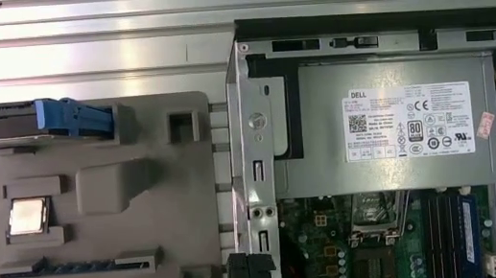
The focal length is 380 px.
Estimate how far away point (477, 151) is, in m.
0.222
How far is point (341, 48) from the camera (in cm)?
21.3
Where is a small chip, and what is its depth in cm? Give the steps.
Pixel: (28, 212)
Edges: (10, 216), (45, 216)
Span in the image = 45 - 10 = 35 px
Physical span ≈ 3.4 cm
Depth = focal length × physical span / span in the image = 380 × 3.4 / 35 = 36.9 cm
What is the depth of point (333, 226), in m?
0.357
